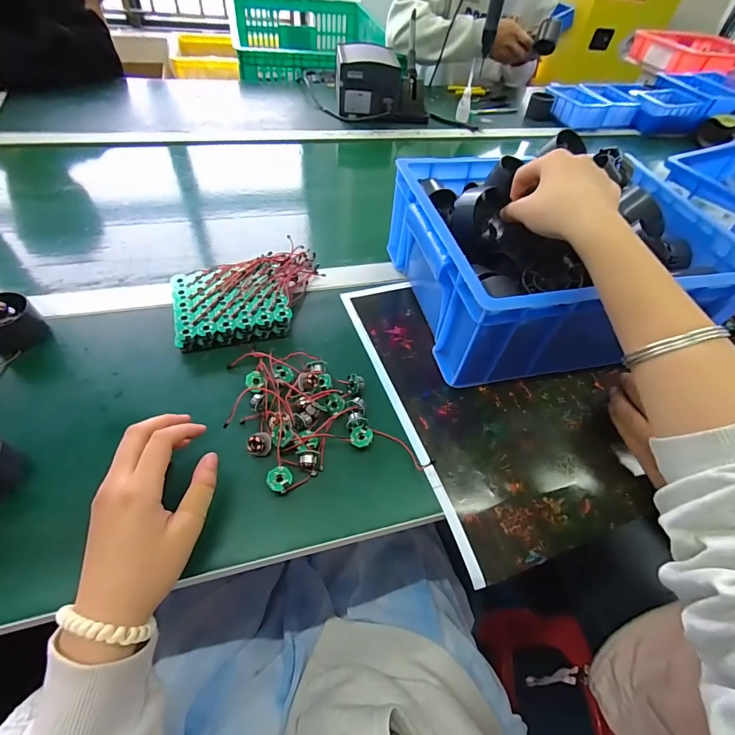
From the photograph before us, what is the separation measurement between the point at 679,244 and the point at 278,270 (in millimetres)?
488

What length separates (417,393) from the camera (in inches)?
16.24

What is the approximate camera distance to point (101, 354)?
0.399 m

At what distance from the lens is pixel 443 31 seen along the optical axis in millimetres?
982

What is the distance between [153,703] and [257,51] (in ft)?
4.110

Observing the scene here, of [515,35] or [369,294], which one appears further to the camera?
[515,35]

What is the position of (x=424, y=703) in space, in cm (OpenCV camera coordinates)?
(5.6, 33.3, 38.7)

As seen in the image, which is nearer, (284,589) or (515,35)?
(284,589)

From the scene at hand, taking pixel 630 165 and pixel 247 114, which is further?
pixel 247 114

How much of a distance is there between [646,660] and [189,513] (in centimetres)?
51.6

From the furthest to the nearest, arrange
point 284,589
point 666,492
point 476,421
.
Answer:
point 284,589, point 476,421, point 666,492

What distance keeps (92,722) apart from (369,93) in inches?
39.24

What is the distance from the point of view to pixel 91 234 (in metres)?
1.062

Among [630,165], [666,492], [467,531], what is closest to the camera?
[666,492]

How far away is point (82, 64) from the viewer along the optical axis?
0.817m

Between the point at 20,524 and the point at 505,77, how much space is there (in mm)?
1568

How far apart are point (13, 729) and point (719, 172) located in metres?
1.190

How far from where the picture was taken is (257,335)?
0.429 meters

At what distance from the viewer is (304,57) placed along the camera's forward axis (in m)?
1.000

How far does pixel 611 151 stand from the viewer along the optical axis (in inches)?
19.73

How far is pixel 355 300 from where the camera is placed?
19.33 inches

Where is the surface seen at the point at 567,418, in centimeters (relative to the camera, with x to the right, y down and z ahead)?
(21.1, 5.4, 41.2)

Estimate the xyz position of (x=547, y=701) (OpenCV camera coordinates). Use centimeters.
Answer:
(28.9, 53.6, 62.5)
